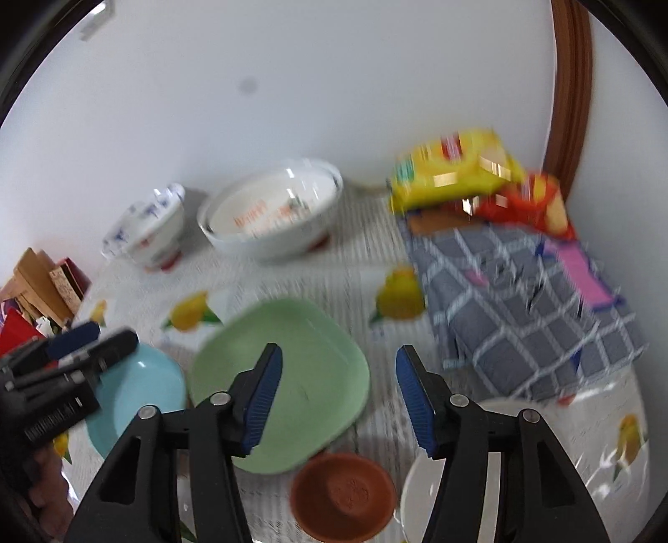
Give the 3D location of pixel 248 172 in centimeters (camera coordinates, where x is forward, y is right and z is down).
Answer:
(38.5, -15.2, -18.8)

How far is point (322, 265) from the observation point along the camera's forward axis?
0.301m

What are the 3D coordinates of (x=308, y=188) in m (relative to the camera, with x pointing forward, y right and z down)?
(0.364, -0.045, -0.143)

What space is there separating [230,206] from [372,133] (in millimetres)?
245

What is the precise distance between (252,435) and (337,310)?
19.6 cm

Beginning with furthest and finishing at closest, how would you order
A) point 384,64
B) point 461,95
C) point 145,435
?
point 461,95
point 384,64
point 145,435

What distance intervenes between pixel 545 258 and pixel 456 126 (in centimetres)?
26.4

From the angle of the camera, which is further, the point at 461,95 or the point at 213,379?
the point at 461,95

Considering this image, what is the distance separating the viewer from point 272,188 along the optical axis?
37.6cm

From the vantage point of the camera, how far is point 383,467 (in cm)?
16.0

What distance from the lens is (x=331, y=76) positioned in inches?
11.09

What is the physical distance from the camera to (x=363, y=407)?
179 millimetres

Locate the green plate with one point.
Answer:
(287, 375)

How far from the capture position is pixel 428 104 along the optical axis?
0.310 metres

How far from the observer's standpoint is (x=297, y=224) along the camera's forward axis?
0.252m

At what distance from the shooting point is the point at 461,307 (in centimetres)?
18.5

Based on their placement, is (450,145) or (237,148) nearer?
(450,145)

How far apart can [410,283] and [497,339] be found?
12.1 centimetres
